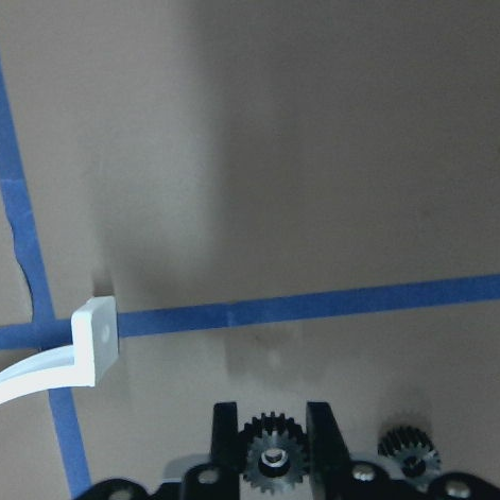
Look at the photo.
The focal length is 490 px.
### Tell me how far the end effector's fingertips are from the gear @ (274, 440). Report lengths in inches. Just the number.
0.9

